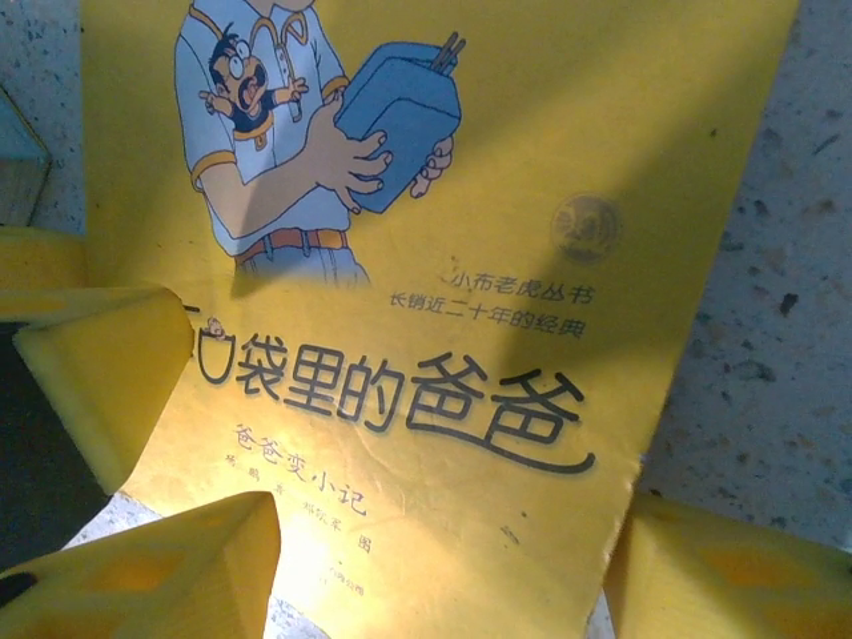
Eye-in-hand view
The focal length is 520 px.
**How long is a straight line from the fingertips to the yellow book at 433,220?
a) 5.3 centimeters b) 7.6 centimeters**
a

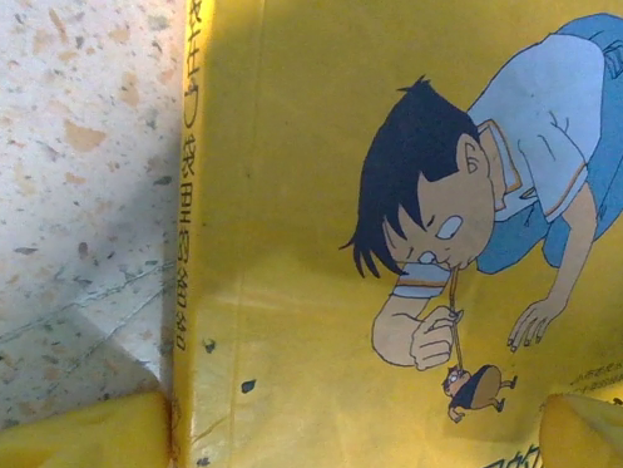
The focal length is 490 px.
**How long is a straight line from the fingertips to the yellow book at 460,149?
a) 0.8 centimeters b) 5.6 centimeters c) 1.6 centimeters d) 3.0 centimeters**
b

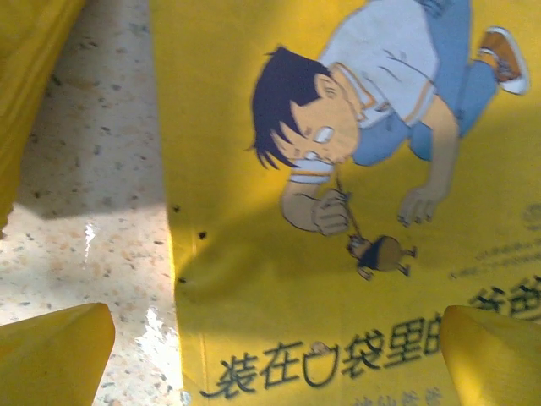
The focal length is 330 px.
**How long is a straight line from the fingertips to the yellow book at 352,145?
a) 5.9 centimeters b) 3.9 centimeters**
a

